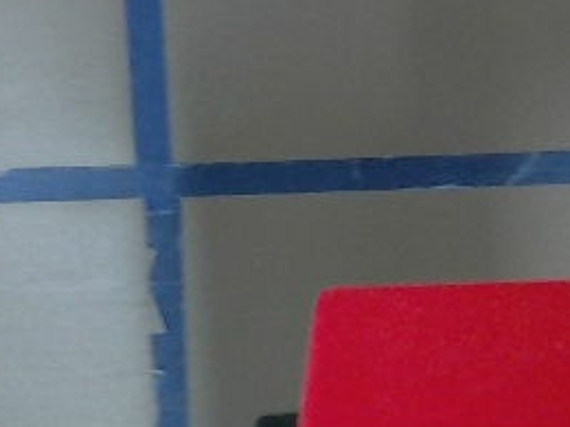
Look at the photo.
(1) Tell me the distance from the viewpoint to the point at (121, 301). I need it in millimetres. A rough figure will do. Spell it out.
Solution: Three hundred four millimetres.
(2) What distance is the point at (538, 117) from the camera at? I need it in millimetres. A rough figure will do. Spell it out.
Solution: Two hundred eighty millimetres.
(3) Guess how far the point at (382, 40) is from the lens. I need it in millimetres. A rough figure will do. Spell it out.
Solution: Two hundred seventy-five millimetres.
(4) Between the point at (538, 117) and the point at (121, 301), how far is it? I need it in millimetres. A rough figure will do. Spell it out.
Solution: One hundred thirty millimetres.
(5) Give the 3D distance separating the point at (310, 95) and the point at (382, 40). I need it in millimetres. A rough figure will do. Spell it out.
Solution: Twenty-five millimetres.
